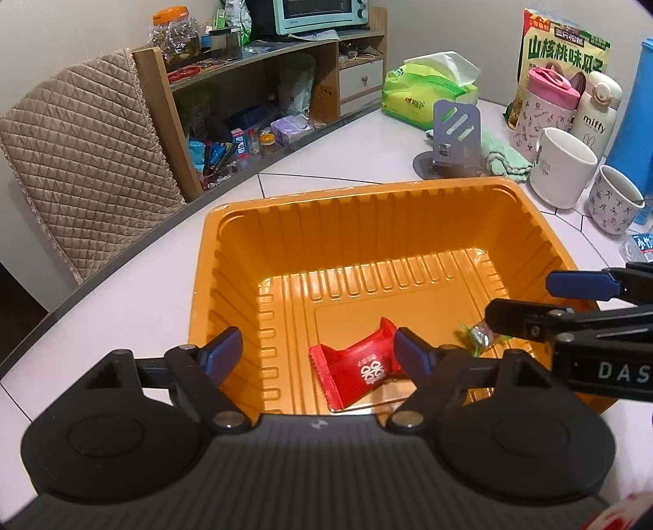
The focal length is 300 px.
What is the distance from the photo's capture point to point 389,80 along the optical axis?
42.9 cm

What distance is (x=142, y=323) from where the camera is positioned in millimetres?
241

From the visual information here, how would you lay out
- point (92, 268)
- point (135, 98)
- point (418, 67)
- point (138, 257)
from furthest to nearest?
point (92, 268), point (135, 98), point (418, 67), point (138, 257)

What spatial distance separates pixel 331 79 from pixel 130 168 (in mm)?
726

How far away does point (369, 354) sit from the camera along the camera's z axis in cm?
18.7

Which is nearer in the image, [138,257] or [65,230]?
[138,257]

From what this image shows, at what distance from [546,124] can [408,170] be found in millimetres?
240

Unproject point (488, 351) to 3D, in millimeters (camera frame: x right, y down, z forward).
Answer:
(133, 74, 205)

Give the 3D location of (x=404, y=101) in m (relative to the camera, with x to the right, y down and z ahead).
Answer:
(0.137, -0.250, 0.430)

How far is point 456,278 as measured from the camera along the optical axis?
0.831 feet

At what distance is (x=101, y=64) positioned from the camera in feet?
1.665

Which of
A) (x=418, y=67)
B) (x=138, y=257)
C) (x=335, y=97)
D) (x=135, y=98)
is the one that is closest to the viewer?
(x=138, y=257)

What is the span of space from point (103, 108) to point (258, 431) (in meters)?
0.871

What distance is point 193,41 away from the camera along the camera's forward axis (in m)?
0.671

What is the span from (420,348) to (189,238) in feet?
0.884

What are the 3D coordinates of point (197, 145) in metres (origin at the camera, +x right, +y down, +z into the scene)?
(-0.350, -0.324, 0.791)

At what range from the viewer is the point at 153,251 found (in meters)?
0.298

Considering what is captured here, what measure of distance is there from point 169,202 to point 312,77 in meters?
0.656

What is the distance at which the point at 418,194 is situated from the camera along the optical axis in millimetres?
234

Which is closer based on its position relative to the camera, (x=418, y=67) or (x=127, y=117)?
(x=418, y=67)

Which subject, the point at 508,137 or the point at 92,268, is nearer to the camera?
the point at 508,137

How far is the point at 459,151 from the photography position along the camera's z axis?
0.307 metres

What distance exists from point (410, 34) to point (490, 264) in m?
1.100
